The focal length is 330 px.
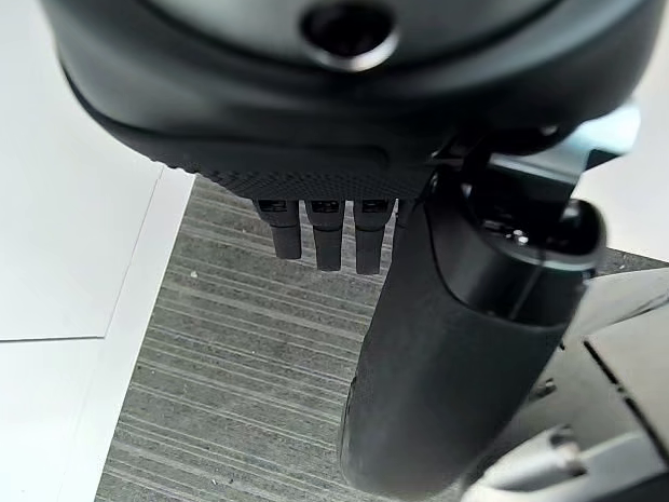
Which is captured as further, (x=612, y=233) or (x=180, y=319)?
(x=180, y=319)

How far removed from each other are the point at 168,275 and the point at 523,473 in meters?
0.705

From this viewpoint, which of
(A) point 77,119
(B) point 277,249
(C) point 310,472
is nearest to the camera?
(B) point 277,249

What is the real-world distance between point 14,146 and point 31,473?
0.457 meters

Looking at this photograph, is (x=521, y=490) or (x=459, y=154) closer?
(x=459, y=154)

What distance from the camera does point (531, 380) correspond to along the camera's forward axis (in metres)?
0.067

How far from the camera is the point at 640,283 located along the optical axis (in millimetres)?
140

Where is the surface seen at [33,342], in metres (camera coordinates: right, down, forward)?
(-0.394, 0.121, 0.451)

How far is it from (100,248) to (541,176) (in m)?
0.601

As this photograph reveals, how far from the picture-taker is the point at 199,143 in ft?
0.222

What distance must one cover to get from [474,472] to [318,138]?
0.104 metres

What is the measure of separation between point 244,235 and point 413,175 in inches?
25.07

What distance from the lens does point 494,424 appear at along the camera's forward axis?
0.247ft

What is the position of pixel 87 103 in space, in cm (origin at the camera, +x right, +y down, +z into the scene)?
(-4.6, -2.8, 6.5)

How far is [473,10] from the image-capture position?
0.043m

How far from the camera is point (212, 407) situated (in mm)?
623

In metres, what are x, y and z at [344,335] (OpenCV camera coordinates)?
(0.020, 0.160, 0.617)

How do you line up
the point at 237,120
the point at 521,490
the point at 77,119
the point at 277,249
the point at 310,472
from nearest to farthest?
the point at 237,120 → the point at 521,490 → the point at 277,249 → the point at 77,119 → the point at 310,472

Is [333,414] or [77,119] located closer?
[77,119]

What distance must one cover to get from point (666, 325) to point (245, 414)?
25.24 inches

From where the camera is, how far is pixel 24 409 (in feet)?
1.495

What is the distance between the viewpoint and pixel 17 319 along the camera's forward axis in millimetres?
425

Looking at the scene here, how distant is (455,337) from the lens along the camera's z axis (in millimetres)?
66
